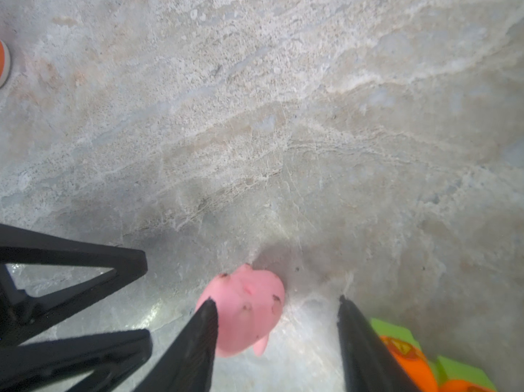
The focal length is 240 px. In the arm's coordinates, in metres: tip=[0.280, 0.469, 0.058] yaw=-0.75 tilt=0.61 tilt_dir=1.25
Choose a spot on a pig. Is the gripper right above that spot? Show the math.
Pig: pixel (245, 307)
Going straight down, the gripper lands at: (295, 279)
Error right in the image ≈ -0.016 m
Error up in the image ≈ -0.002 m
Image right, in the arm's axes = (cos(yaw), sin(yaw)) = (cos(-0.75), sin(-0.75)) = (0.732, -0.682)
Image up, in the arm's axes = (-sin(yaw), cos(yaw)) = (0.682, 0.732)
Move = error right · image right + error up · image up = -0.016 · (0.732, -0.682) + (-0.002) · (0.682, 0.732) = (-0.013, 0.009) m
New position = tip + move = (0.280, 0.469) + (-0.013, 0.009) = (0.267, 0.478) m
Length of the move = √((-0.013)² + 0.009²) = 0.016 m
Lined up (within 0.02 m)? 0.016 < 0.02, so yes
